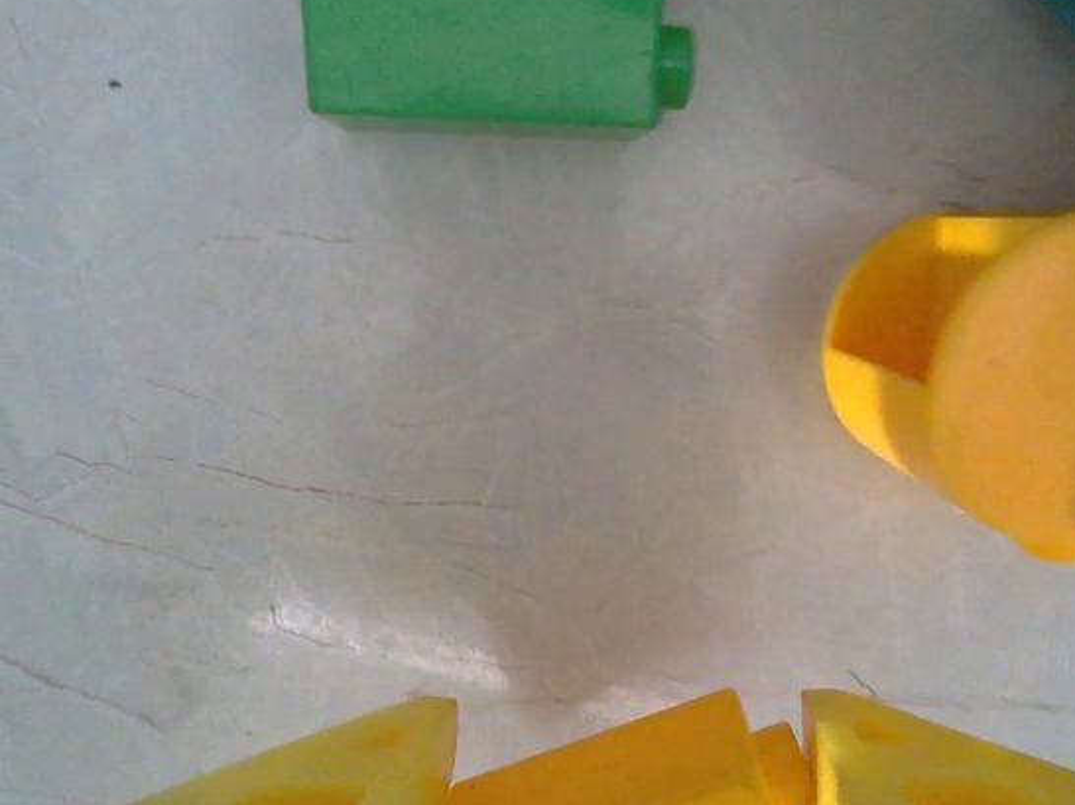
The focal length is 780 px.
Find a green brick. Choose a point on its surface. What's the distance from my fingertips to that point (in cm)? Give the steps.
Where the fingertips would meet: at (625, 737), depth ≈ 9.3 cm
Green brick: at (457, 48), depth ≈ 8.2 cm
Ahead = object depth − fingertip depth = 8.2 − 9.3 = -1.1 cm
Right of the fingertips ≈ -1.8 cm
Down from the fingertips ≈ -7.8 cm
Distance = √(ahead² + right² + down²) = √((-1.1)² + (-1.8)² + (-7.8)²) = 8.1 cm
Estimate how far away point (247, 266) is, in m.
0.10
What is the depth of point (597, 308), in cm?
10.7
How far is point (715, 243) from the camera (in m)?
0.11
